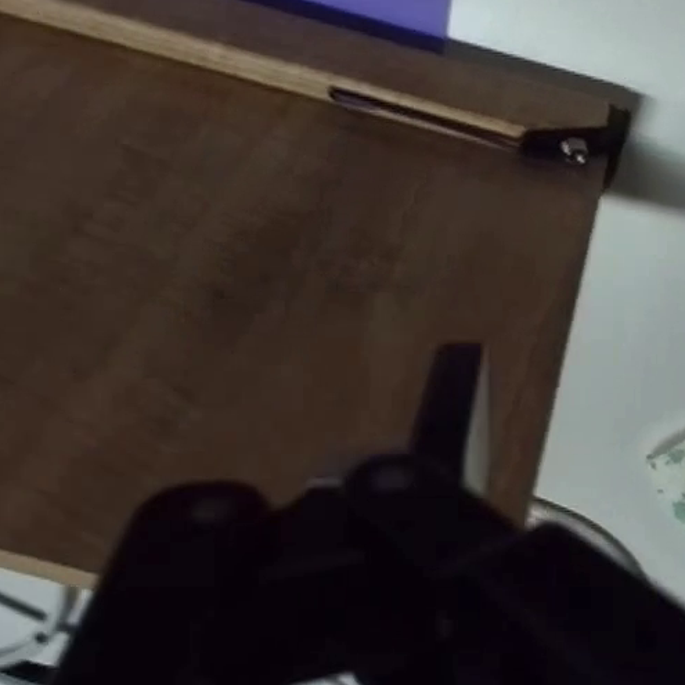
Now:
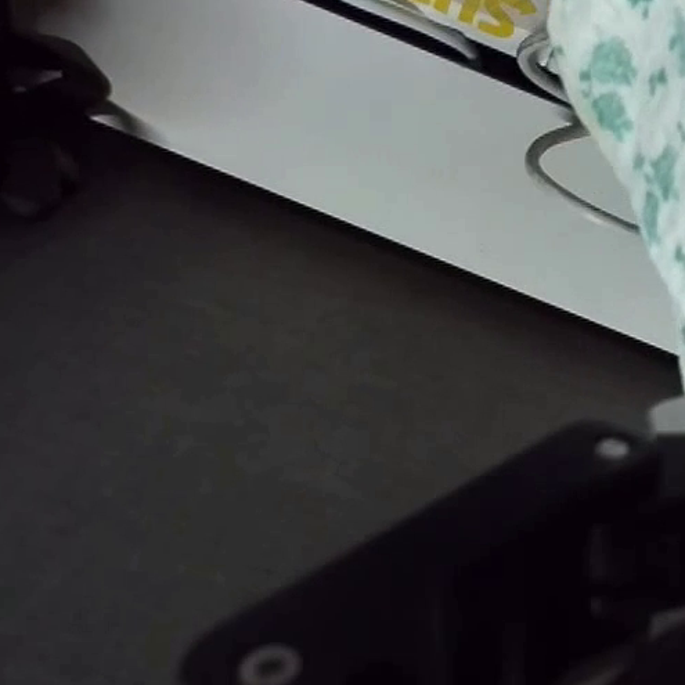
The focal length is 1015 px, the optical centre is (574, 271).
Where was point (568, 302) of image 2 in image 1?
out of view
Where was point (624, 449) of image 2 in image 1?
on the gripper
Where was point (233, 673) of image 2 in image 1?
on the gripper
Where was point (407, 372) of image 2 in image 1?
out of view
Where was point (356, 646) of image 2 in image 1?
on the gripper
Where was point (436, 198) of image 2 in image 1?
out of view
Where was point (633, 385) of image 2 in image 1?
out of view
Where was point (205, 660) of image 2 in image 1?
on the gripper
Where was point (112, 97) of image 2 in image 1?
out of view
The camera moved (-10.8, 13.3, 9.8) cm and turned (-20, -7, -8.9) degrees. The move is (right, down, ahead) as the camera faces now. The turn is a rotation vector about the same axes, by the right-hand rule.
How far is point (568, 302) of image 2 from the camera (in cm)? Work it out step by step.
Same point in image 1: out of view, so can't triangulate
Estimated depth ≈ 70.1 cm
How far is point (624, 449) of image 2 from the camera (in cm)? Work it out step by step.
Same point in image 1: it moves with the camera, so can't triangulate
Estimated depth ≈ 12.1 cm
